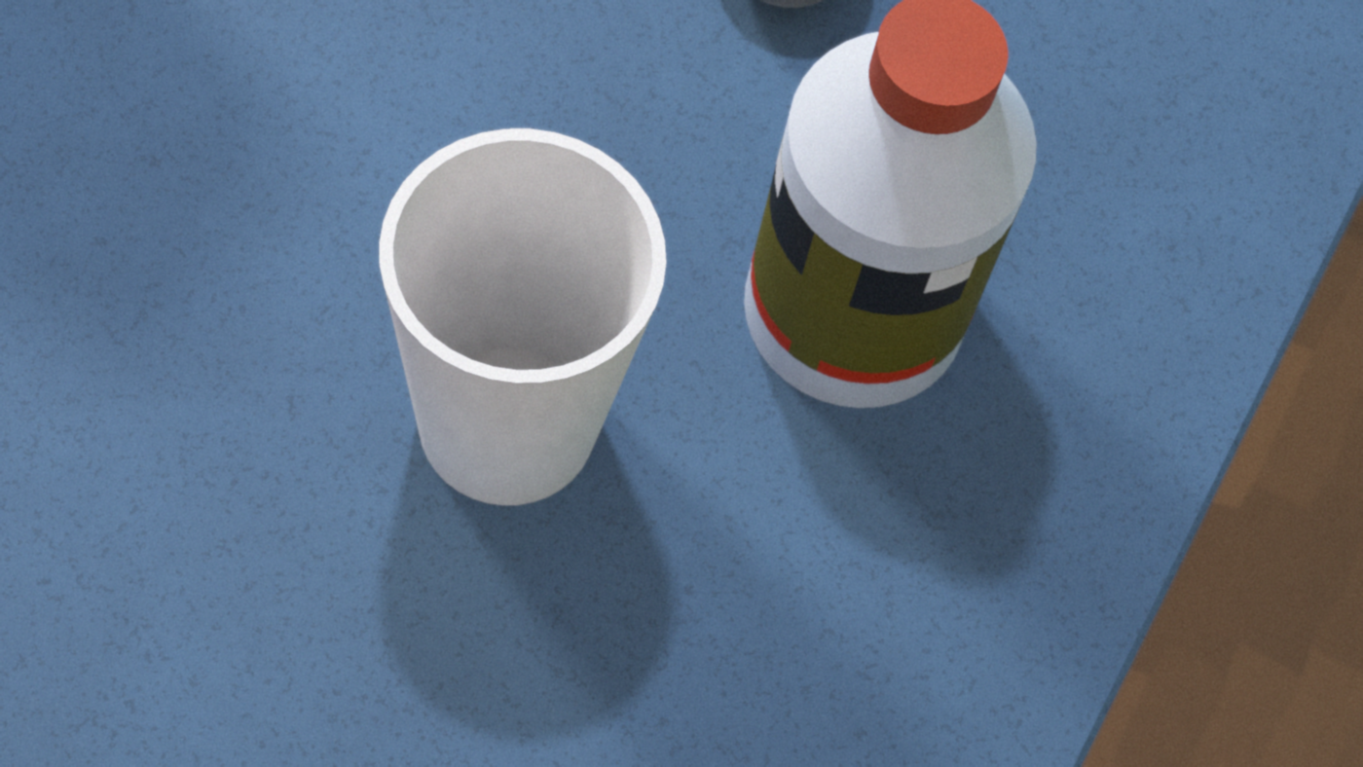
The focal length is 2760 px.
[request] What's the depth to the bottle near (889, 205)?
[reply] 25.3 inches.
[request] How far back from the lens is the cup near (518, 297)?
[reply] It's about 27.6 inches away.
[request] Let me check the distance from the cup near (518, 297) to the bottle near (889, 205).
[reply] 4.3 inches or so.
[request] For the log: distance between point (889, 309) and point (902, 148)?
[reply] 2.2 inches or so.
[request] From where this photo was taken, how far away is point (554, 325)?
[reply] Point (554, 325) sits about 27.8 inches away.
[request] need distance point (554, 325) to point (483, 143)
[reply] Around 3.1 inches, point to point.
